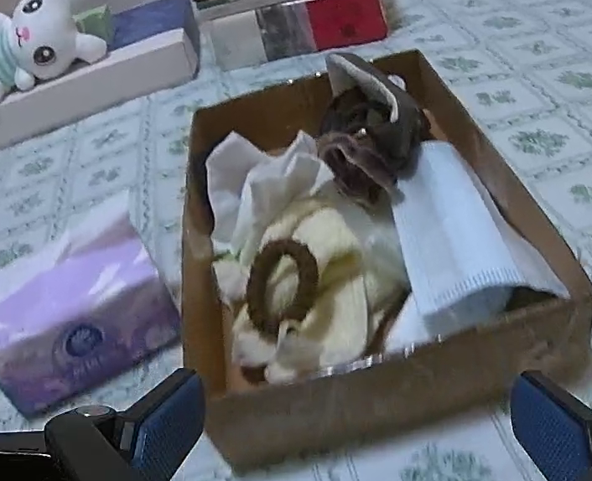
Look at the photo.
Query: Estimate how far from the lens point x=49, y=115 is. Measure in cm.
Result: Close to 76.3 cm.
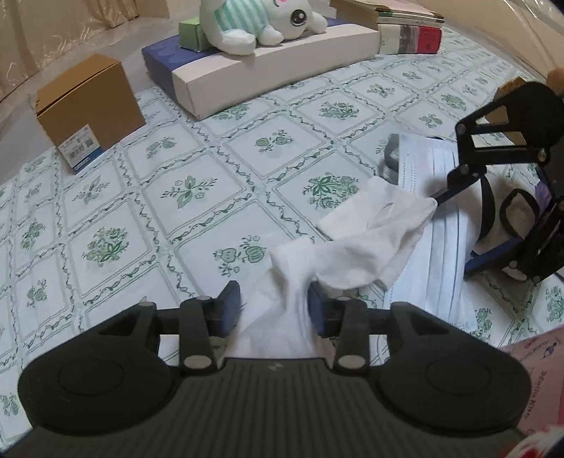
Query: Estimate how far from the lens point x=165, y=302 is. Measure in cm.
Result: Close to 17.5 cm.
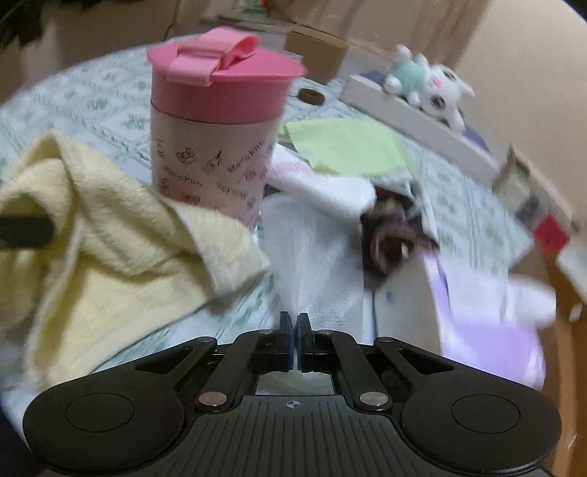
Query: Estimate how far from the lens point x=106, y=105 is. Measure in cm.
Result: Close to 26.9 cm.
